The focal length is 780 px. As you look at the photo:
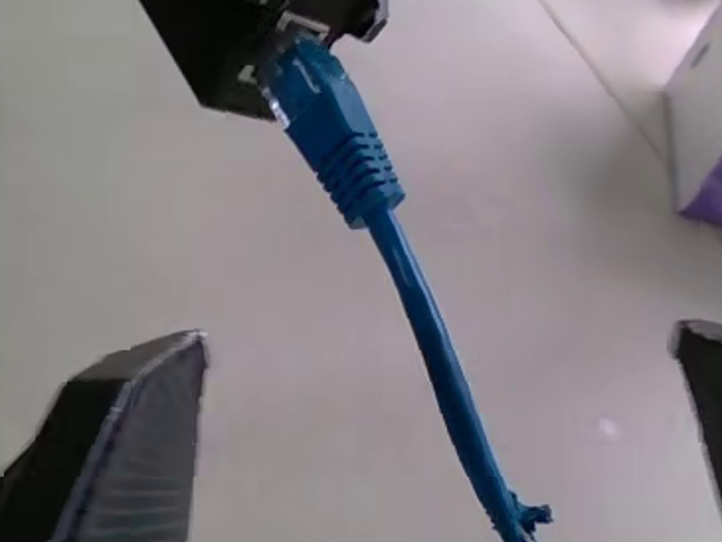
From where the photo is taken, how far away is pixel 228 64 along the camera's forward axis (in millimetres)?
131

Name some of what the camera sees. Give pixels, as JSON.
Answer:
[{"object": "cable", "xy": [432, 351]}]

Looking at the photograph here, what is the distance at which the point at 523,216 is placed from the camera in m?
0.33

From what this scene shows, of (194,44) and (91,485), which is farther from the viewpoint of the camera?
(194,44)

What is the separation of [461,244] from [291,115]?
195mm

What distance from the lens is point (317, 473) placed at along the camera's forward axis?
225mm

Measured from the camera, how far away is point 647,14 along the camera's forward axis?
0.47 metres

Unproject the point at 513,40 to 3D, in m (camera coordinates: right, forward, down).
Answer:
(0.081, 0.422, -0.123)

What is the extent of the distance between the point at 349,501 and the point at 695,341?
0.14m

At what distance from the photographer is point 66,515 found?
0.205 feet

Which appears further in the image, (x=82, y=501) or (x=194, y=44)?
(x=194, y=44)

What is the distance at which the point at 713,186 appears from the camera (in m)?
0.34

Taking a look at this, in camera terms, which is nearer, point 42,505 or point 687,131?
point 42,505

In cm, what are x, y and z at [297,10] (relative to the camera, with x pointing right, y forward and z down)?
(-1.0, 12.0, -3.9)

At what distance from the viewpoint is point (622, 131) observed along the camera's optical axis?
0.39 m

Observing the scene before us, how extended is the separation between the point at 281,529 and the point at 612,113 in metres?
0.28

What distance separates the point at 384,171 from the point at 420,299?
0.86 inches

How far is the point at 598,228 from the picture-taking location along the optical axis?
1.104 feet
